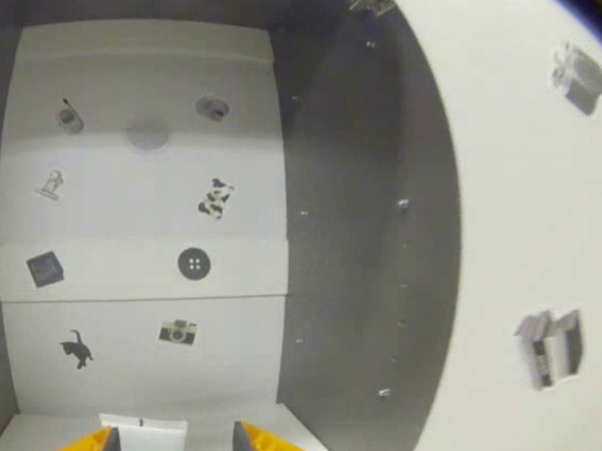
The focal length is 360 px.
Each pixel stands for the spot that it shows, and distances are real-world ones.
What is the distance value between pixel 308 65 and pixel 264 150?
144 mm

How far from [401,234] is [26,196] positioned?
0.392 meters

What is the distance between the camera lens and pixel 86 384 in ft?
1.051

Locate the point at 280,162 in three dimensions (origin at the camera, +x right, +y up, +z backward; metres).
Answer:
(-0.023, 0.095, -0.470)

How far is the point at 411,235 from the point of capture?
261 mm

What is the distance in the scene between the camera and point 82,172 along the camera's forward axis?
35.9 cm

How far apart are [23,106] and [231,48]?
30.7 centimetres

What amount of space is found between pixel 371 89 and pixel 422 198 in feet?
0.408

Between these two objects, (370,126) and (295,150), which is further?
(295,150)

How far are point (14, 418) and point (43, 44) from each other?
589 mm

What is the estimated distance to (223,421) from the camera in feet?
1.190

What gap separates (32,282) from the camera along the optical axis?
12.16 inches

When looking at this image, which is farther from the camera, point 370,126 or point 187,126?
point 187,126

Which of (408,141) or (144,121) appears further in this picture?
(144,121)

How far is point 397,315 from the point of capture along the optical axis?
0.867 ft

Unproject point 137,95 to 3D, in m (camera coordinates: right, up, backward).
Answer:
(-0.191, 0.205, -0.406)

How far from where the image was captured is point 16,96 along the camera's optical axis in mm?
330

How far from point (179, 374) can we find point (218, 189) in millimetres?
265

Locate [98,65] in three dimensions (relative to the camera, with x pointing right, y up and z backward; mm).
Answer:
(-242, 267, -387)

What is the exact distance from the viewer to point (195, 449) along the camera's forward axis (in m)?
0.291

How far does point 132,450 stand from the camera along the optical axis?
0.474ft
